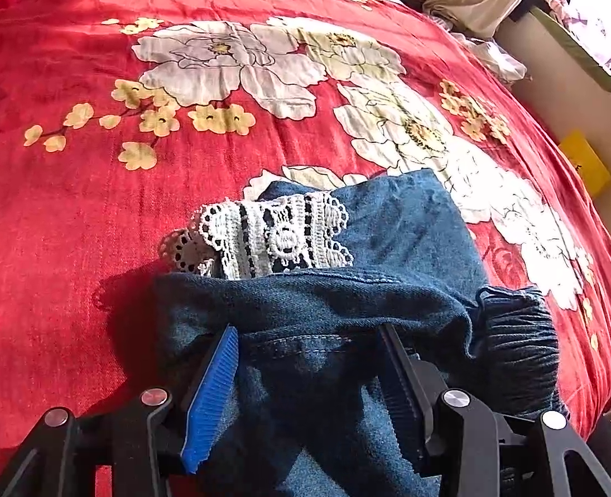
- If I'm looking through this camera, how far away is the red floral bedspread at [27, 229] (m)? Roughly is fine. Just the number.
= 0.13
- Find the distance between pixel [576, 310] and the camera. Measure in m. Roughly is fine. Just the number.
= 0.24
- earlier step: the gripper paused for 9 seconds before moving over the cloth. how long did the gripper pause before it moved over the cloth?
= it paused for 9 seconds.
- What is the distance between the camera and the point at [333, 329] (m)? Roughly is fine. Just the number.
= 0.11
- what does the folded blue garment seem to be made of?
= it seems to be made of denim.
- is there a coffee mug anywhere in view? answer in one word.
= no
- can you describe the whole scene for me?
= a folded blue garment with a piece of white lace trim lies on a red cloth printed with large pale flowers and small yellow ones. two dark gripper jaws reach in from the bottom, and the one on the left has a bright blue ribbed pad. strong light falls across the cloth and casts shadows.
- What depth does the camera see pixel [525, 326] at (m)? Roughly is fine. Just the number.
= 0.12
